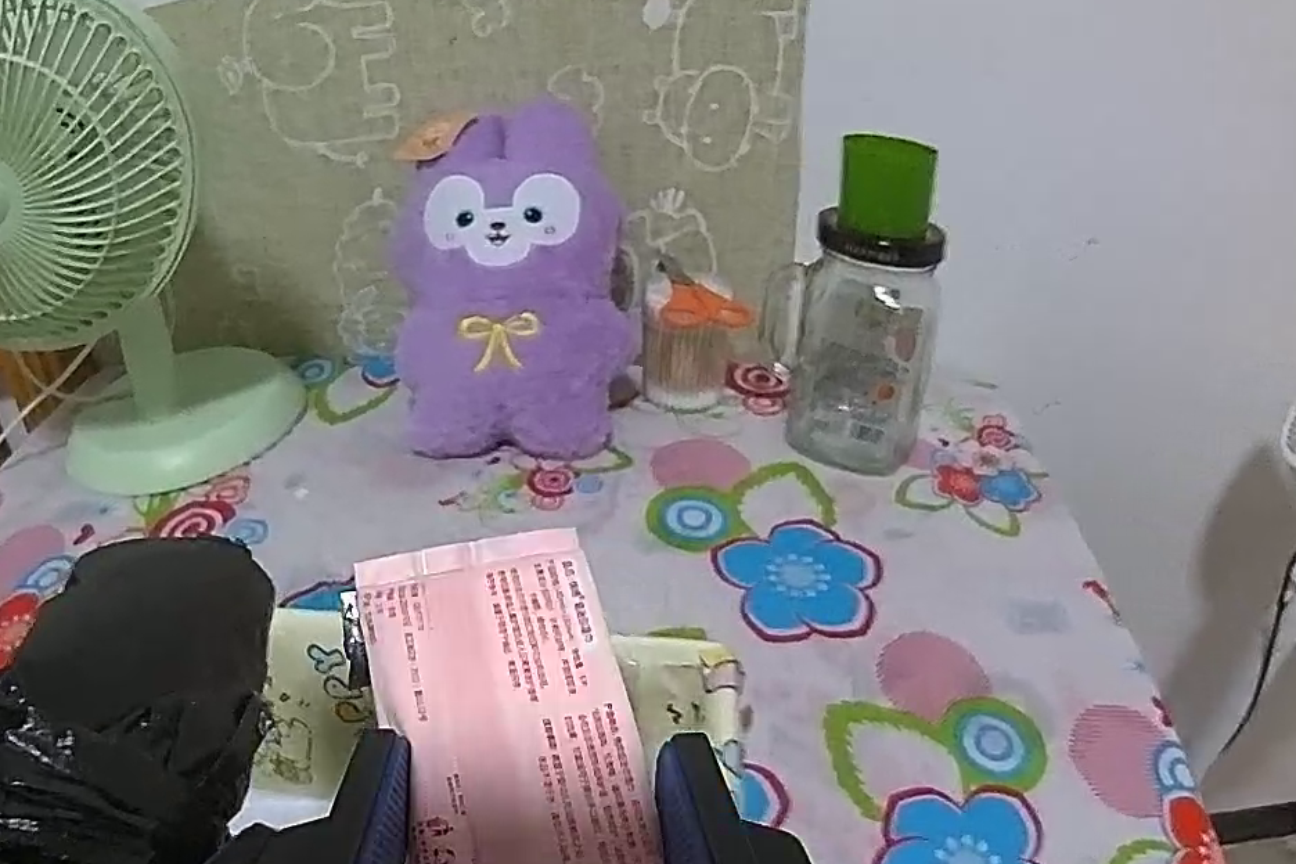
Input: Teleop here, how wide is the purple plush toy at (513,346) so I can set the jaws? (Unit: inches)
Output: about 5in
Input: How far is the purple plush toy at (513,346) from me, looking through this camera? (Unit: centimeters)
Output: about 46cm
